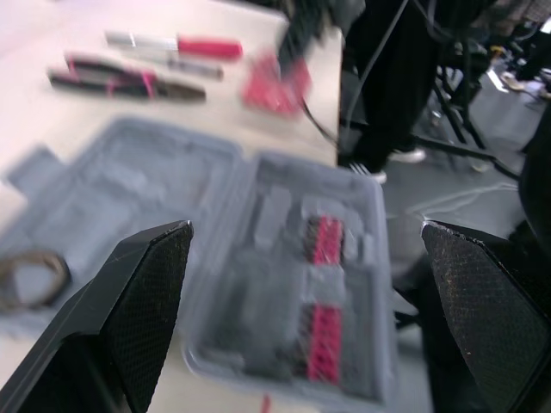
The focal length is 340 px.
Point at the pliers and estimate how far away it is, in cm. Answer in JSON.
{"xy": [89, 73], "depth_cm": 37.2}
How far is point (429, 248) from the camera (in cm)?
9.9
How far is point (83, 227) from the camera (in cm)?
23.0
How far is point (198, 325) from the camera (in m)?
0.188
